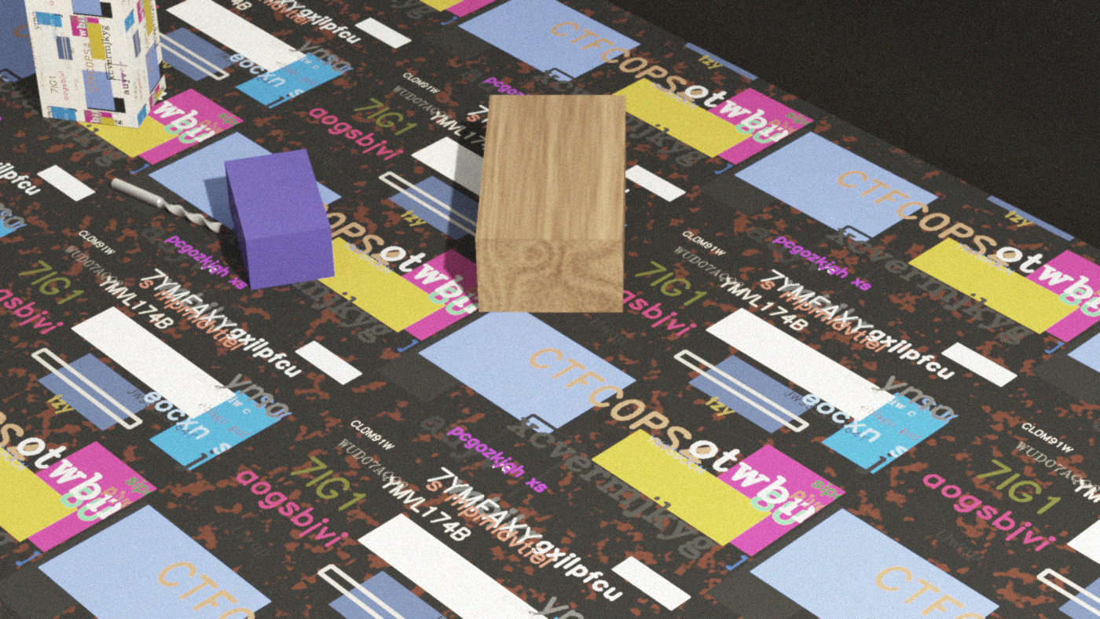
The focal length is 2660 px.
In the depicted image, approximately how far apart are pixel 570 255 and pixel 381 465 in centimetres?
12.6

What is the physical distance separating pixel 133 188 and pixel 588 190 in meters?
0.212

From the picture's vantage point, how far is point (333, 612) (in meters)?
0.965

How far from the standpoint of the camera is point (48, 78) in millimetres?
1227

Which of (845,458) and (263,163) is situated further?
(263,163)

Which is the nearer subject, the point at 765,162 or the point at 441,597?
the point at 441,597

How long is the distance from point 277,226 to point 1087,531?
35.9 cm

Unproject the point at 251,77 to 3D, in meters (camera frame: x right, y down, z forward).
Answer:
(-0.142, -0.110, 1.267)

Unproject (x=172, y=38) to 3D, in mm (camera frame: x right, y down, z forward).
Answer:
(-184, -132, 1297)

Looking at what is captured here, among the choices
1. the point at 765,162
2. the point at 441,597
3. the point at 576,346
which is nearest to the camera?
the point at 441,597

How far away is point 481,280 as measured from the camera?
3.614 feet

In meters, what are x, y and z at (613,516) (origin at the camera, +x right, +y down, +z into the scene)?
(0.024, 0.078, 1.004)

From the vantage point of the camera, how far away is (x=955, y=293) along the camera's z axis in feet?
3.655

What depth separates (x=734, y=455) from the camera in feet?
3.386

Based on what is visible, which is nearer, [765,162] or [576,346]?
[576,346]

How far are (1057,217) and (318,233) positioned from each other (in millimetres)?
353

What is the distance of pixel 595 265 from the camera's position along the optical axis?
1.095 m

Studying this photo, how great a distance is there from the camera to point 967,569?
97.6 cm

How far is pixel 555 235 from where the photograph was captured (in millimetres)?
1090

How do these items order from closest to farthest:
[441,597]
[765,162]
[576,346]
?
[441,597]
[576,346]
[765,162]

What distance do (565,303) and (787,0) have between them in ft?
0.909

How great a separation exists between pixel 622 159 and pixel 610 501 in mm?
184

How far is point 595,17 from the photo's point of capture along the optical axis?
4.281ft
